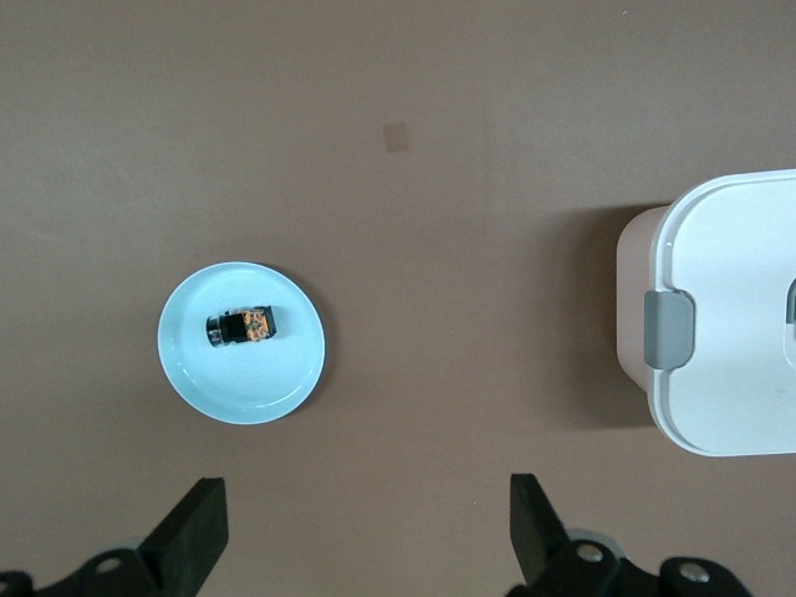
Along the viewing direction, how far away is the blue plate seen at (250, 382)? Answer in millimeters. No need to be exact. Use a full sentence.
Answer:
From the lens, the blue plate seen at (250, 382) is about 557 mm away.
Before the grasp: does the blue plate seen at (250, 382) fit within a 350 mm grip aperture?
Answer:
Yep.
